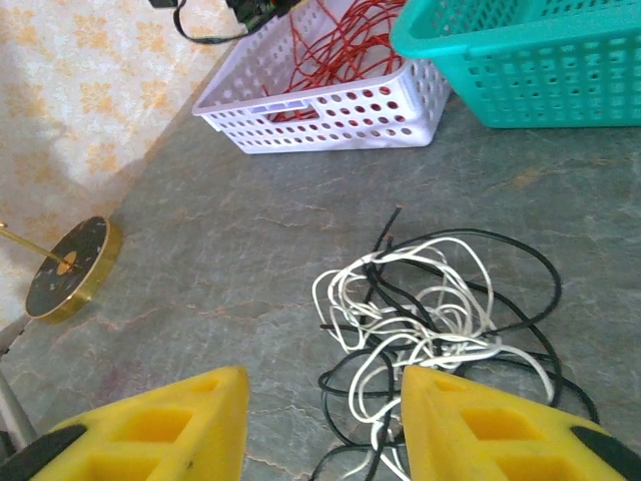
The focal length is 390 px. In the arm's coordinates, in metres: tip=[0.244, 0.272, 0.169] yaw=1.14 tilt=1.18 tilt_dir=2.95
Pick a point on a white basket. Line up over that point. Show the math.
White basket: at (395, 109)
Spot straight below the gripper: (476, 468)
Error right in the picture ≈ 0.006 m (as if seen from straight overhead; perspective puts the point's pixel left of the landing spot)
Error up in the picture ≈ 0.235 m
Picture right, in the arm's axes = (cos(yaw), sin(yaw)) = (cos(1.14), sin(1.14)) = (0.418, 0.909)
Picture up, in the arm's axes = (-sin(yaw), cos(yaw)) = (-0.909, 0.418)
Move = error right · picture right + error up · picture up = 0.006 · (0.418, 0.909) + 0.235 · (-0.909, 0.418) = (-0.211, 0.104) m
New position = tip + move = (0.244, 0.272) + (-0.211, 0.104) = (0.033, 0.376) m
Distance to move = √((-0.211)² + 0.104²) = 0.235 m
Lined up before the move (within 0.02 m)? 0.235 ≥ 0.02, so no
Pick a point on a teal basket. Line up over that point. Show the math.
Teal basket: at (531, 64)
Spot straight below the gripper: (476, 468)
Error right in the picture ≈ 0.092 m
Error up in the picture ≈ 0.182 m
Picture right, in the arm's axes = (cos(yaw), sin(yaw)) = (cos(1.14), sin(1.14)) = (0.418, 0.909)
Picture up, in the arm's axes = (-sin(yaw), cos(yaw)) = (-0.909, 0.418)
Move = error right · picture right + error up · picture up = 0.092 · (0.418, 0.909) + 0.182 · (-0.909, 0.418) = (-0.127, 0.160) m
New position = tip + move = (0.244, 0.272) + (-0.127, 0.160) = (0.117, 0.432) m
Distance to move = √((-0.127)² + 0.160²) = 0.204 m
Lined up before the move (within 0.02 m)? 0.204 ≥ 0.02, so no
